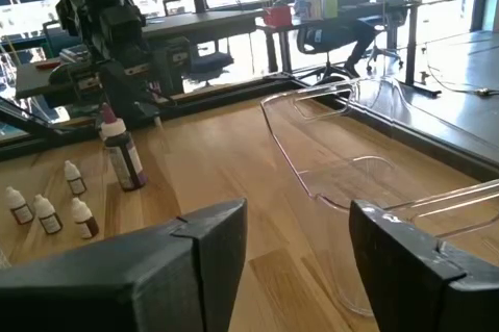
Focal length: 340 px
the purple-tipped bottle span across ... 3 centimetres
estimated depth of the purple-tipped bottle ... 44 centimetres
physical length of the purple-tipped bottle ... 12 centimetres
